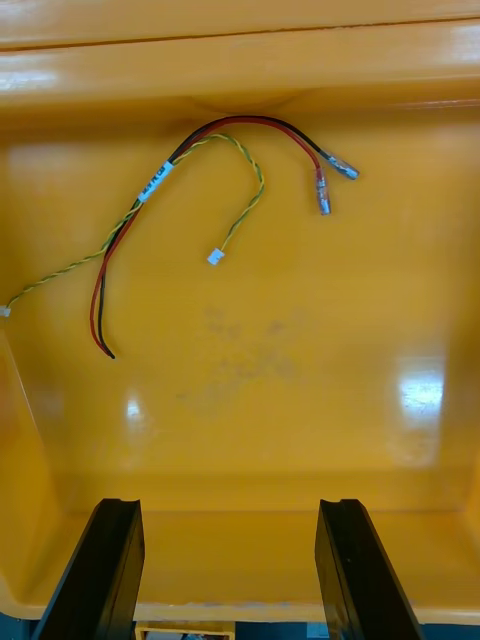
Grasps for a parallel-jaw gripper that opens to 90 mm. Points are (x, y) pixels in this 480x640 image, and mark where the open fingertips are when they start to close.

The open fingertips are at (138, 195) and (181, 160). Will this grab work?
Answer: No

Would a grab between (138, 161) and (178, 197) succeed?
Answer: Yes

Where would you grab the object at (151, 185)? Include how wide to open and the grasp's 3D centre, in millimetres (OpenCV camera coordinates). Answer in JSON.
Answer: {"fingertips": [[138, 157], [179, 198]], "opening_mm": 27, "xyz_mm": [-35, -69, 193]}

